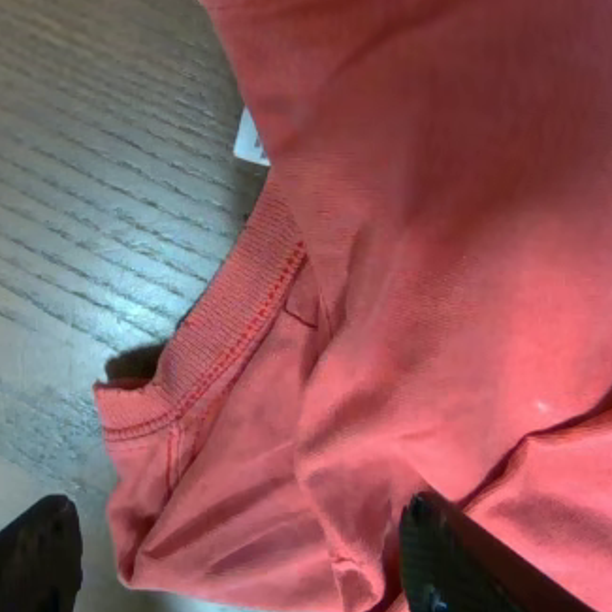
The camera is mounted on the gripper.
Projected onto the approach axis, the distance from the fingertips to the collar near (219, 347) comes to 8 centimeters.
